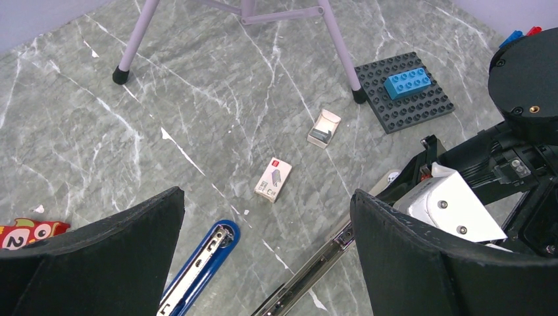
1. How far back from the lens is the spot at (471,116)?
Maybe 46.3 centimetres.
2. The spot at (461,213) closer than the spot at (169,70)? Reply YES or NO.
YES
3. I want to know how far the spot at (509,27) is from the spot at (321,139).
My estimate is 47.7 centimetres.
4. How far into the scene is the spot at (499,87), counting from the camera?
The spot at (499,87) sits about 17.7 centimetres away.
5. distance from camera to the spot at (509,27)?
It's about 55.2 centimetres away.
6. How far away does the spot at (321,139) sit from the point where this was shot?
It's 40.9 centimetres away.
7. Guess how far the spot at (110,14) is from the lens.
It's 49.1 centimetres away.
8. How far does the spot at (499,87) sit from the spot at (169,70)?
They're about 43.0 centimetres apart.
